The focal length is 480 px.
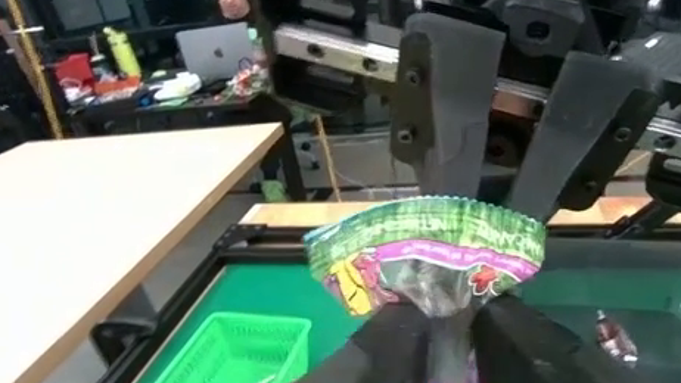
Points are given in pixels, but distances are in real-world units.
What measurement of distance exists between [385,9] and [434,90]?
3.133ft

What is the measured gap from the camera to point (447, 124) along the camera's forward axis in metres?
0.134

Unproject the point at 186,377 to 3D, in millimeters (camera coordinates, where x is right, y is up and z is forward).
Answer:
(-142, -173, 449)

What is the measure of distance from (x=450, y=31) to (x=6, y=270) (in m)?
0.801

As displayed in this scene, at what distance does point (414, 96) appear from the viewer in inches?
6.01

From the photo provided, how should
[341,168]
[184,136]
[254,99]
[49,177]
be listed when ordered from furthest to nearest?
[341,168], [254,99], [184,136], [49,177]

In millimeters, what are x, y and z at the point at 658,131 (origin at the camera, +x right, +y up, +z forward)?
(104, 20, 146)

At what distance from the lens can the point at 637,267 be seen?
1.439ft

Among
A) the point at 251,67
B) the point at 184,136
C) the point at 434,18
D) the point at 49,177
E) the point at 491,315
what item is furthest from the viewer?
the point at 251,67

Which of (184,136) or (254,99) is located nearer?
(184,136)

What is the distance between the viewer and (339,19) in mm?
172

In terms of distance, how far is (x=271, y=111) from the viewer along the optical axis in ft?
6.672

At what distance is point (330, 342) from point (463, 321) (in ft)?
1.427

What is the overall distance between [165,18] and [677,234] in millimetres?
3540

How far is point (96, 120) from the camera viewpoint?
2.096 m

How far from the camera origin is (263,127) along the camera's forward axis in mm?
1163

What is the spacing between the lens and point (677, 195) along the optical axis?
0.545 feet

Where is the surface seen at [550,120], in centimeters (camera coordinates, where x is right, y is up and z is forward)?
(6.0, 2.0, 13.1)

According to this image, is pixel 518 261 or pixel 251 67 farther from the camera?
pixel 251 67

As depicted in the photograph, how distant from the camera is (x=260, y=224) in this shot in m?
0.734

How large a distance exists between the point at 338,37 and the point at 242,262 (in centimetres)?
54.5

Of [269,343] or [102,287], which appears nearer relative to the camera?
[269,343]

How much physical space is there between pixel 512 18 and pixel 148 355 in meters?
0.525
